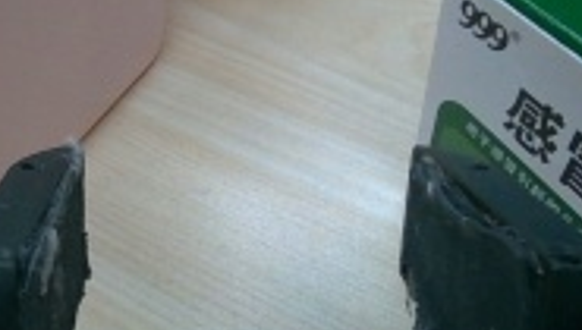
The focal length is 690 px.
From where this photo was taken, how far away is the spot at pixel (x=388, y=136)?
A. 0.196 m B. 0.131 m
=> A. 0.196 m
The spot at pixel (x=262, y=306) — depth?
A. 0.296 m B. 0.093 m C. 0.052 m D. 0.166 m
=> D. 0.166 m
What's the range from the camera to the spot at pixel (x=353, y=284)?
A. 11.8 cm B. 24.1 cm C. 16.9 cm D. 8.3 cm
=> C. 16.9 cm
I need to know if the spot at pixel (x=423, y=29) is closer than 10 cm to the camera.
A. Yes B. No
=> B. No
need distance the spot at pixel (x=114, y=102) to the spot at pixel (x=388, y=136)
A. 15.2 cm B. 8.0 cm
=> B. 8.0 cm
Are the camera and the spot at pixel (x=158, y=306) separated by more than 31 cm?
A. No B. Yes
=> A. No
